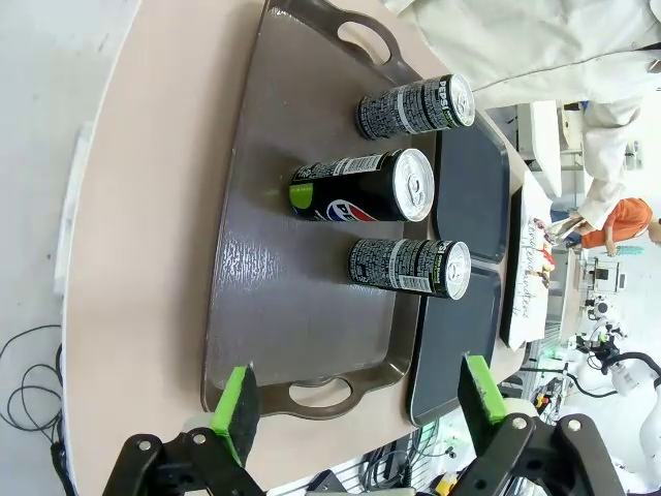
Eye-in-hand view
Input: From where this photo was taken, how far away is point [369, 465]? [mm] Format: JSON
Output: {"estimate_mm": 731}
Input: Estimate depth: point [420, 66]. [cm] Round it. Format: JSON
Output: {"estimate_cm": 46}
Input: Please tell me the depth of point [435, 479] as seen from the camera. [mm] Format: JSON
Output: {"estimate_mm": 1062}
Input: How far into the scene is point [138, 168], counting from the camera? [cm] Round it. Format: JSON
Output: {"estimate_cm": 22}
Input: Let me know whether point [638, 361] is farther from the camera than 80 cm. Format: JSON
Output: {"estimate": true}
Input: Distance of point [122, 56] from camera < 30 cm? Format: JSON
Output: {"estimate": true}
